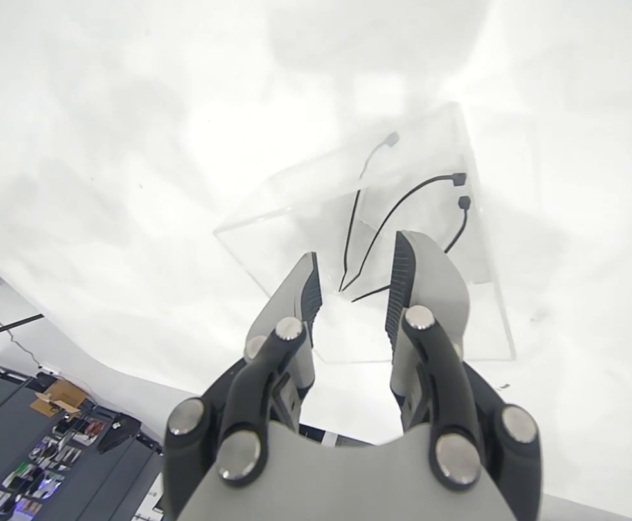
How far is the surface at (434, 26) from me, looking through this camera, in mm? approximately 82 millimeters
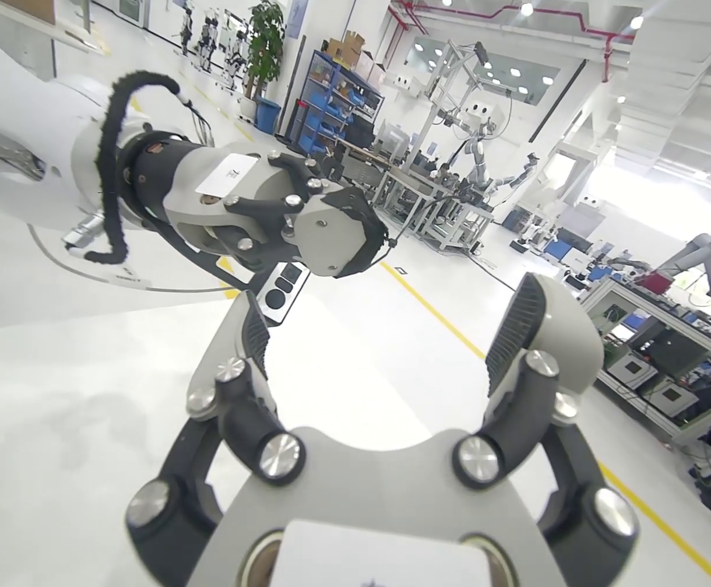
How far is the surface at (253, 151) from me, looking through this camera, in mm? approximately 173 millimeters
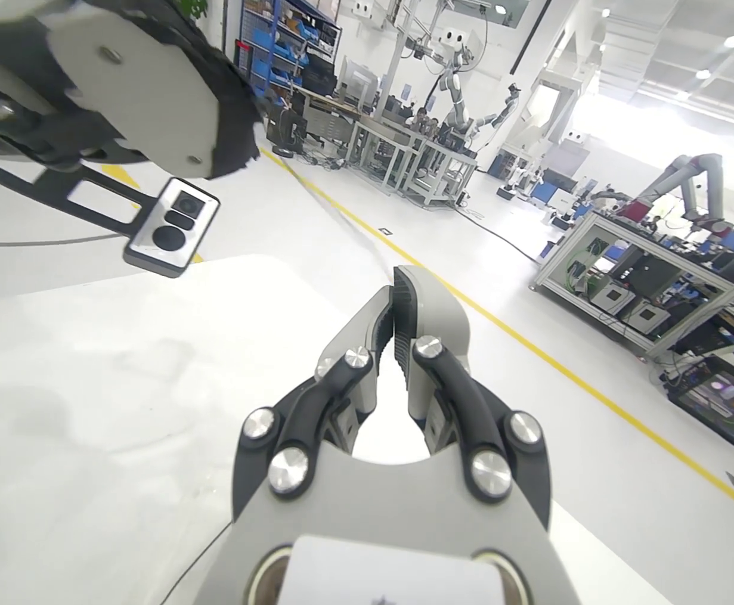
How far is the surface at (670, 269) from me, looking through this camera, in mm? approximately 2206 millimeters
